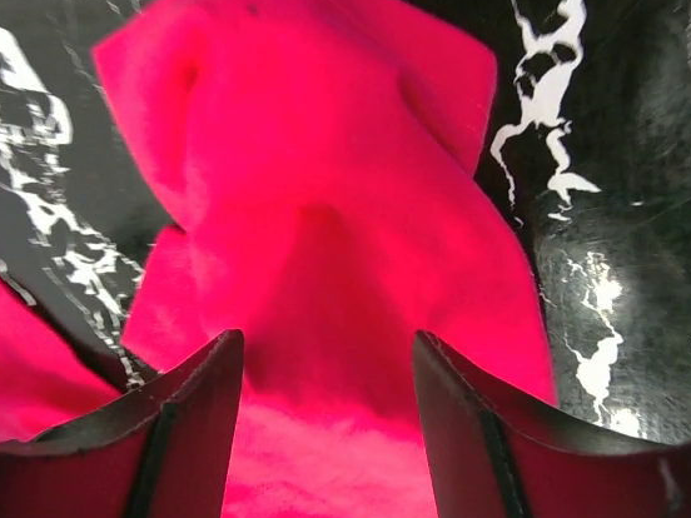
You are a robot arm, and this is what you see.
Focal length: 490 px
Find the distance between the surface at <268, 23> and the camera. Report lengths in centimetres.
13.7 centimetres.
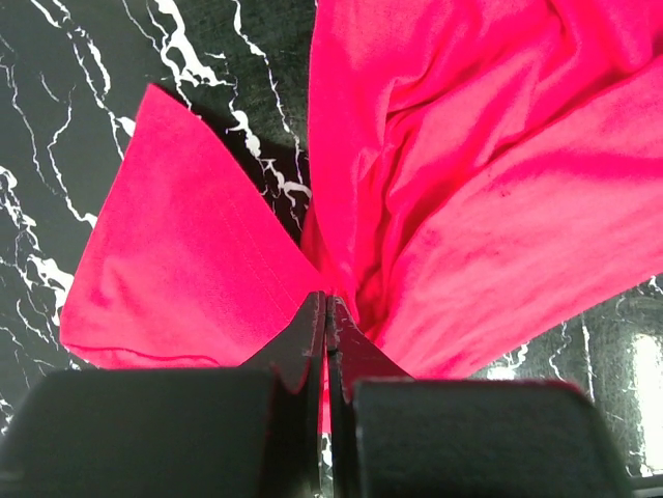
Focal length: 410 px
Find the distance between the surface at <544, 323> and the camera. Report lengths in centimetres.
26.4 centimetres.
